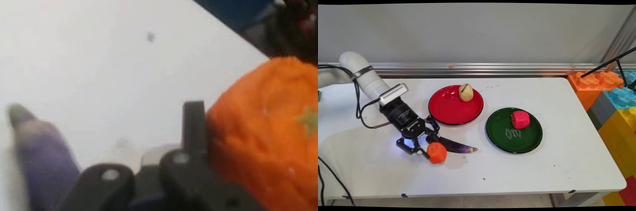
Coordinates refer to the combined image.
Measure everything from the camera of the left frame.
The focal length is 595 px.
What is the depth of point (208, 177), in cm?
12.5
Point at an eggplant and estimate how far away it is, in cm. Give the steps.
Pixel: (43, 159)
Endpoints: (20, 171), (74, 158)
Size in pixels = √((74 - 20)² + (171 - 158)²) = 56 px
Real size ≈ 2.5 cm
Distance = focal length × real size / size in pixels = 595 × 2.5 / 56 = 26.6 cm
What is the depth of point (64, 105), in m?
0.347
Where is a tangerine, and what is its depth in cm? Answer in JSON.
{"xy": [294, 135], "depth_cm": 15.9}
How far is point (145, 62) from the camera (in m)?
0.373
